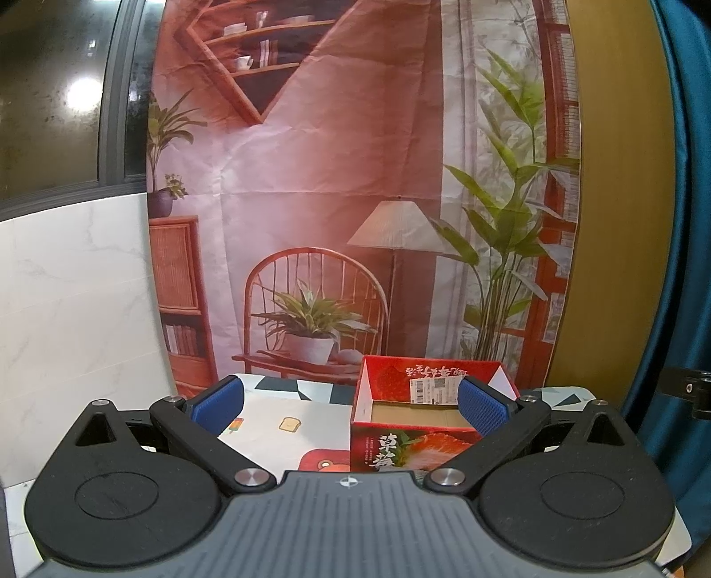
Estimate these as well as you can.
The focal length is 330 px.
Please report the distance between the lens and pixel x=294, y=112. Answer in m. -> 0.727 m.
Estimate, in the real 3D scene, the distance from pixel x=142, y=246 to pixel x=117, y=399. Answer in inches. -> 23.9 in.
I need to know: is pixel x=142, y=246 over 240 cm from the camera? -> No.
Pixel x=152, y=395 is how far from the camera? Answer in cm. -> 114.0 cm.
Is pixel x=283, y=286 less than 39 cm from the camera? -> No.
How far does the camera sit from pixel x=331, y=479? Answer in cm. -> 6.0 cm.
